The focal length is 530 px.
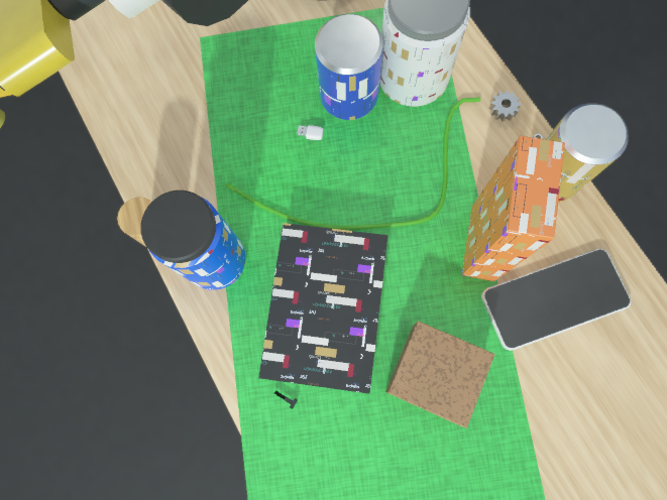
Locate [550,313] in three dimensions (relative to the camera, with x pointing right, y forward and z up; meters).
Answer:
(0.244, 0.605, -0.071)

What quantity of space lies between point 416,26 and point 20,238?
1.220 meters

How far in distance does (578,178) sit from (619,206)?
87.9 centimetres

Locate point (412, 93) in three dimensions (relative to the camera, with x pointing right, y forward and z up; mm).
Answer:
(94, 646, 187)

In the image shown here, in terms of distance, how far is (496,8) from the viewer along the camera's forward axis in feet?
4.832

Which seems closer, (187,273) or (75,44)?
(187,273)

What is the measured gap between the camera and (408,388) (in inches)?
21.60

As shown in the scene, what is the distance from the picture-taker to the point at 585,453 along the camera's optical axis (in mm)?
576

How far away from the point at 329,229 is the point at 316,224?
0.114ft

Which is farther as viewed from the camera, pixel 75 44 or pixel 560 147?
pixel 75 44

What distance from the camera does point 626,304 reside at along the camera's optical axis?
0.605 meters

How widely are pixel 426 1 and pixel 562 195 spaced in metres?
0.260

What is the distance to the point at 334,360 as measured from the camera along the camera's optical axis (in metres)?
0.576

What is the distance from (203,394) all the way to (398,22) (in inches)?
38.46

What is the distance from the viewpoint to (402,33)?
0.561 meters

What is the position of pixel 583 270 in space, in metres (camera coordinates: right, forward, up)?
(0.285, 0.616, -0.024)

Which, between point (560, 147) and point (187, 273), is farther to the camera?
point (187, 273)

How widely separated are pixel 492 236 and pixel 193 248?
0.907 feet

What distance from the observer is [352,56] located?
57.8cm

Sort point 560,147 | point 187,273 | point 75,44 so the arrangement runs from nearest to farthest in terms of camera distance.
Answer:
1. point 560,147
2. point 187,273
3. point 75,44

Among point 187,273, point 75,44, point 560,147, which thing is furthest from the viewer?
point 75,44

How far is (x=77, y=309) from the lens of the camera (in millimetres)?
1307

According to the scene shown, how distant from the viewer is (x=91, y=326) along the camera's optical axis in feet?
4.251
